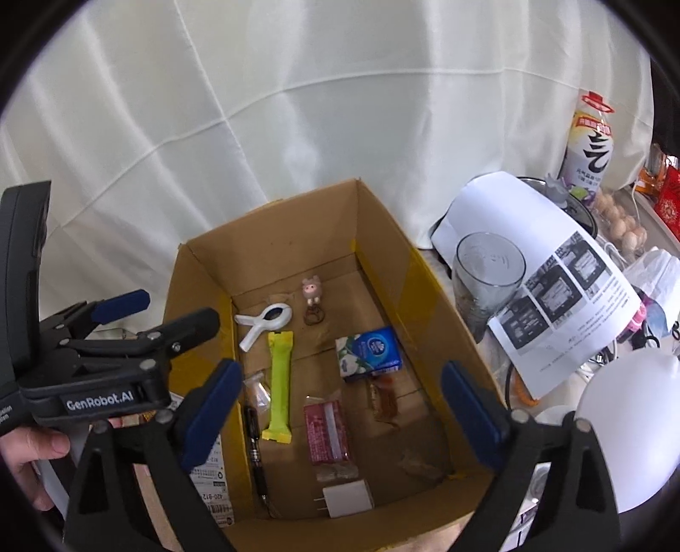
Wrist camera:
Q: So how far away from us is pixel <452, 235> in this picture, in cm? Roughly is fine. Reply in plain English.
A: It's about 35 cm away.
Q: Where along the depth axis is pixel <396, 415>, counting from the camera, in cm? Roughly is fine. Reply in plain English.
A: Roughly 26 cm from the viewpoint.
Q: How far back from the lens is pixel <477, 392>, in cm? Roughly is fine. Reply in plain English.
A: Approximately 8 cm.
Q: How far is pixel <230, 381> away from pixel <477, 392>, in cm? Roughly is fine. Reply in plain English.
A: Somewhere around 10 cm.
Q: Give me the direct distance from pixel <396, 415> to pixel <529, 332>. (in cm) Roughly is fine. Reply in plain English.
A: 19 cm or so.
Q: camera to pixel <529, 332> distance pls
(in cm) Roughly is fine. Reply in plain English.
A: Roughly 26 cm.
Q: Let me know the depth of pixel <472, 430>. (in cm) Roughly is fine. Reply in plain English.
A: The depth is 8 cm.
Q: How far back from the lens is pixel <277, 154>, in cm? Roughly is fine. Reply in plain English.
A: The depth is 27 cm.
